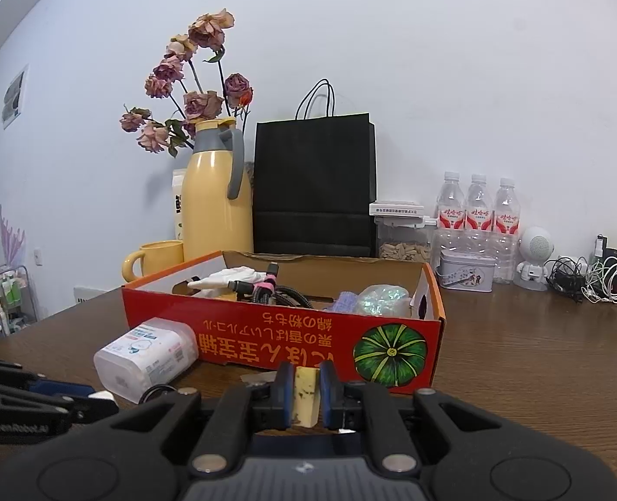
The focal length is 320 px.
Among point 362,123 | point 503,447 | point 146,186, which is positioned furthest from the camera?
point 146,186

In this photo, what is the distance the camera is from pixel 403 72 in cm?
64.2

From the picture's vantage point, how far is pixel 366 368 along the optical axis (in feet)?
0.81

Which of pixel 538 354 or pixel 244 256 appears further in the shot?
pixel 244 256

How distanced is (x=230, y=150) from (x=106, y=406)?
506 millimetres

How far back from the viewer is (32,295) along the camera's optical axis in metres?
1.31

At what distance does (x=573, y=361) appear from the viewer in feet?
0.87

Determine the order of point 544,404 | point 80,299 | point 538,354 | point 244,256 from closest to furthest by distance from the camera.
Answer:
point 544,404
point 538,354
point 244,256
point 80,299

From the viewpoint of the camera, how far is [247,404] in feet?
0.26

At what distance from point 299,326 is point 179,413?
19.0 centimetres

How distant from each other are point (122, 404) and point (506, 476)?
0.28m

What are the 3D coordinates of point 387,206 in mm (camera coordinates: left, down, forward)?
(-138, -79, 555)

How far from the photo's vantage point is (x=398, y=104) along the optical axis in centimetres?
66.1

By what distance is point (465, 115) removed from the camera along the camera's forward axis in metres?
0.62

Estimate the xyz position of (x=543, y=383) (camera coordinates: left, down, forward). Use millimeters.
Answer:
(-234, 122, 235)

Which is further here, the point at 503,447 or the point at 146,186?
the point at 146,186

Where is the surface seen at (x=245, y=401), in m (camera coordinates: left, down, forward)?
(0.017, 0.040, 0.079)

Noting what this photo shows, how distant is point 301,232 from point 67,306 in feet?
4.11

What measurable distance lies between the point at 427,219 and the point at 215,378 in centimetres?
45.4

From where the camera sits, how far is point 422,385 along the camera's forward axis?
0.23 metres

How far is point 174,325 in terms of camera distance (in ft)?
0.92

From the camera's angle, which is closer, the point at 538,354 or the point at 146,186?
the point at 538,354

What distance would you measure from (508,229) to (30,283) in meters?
2.11
